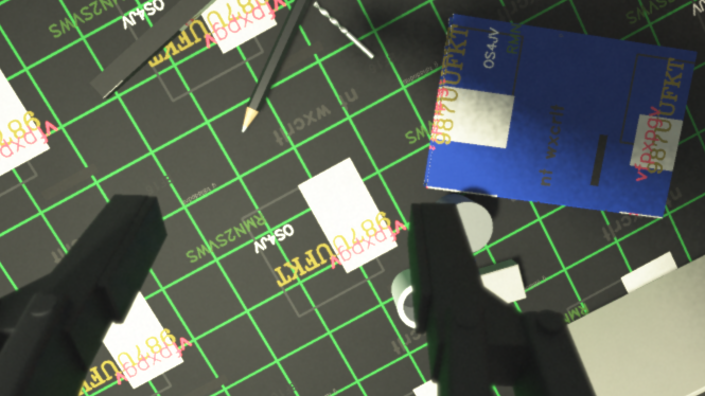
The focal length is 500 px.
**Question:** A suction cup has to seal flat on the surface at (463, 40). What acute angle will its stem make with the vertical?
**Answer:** 0°

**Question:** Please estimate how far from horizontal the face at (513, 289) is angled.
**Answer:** 0°

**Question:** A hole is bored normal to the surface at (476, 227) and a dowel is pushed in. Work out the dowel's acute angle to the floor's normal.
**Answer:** 0°

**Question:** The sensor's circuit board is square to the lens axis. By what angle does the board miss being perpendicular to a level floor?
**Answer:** 80°

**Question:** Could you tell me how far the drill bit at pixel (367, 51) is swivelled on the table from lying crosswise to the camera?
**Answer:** 42°

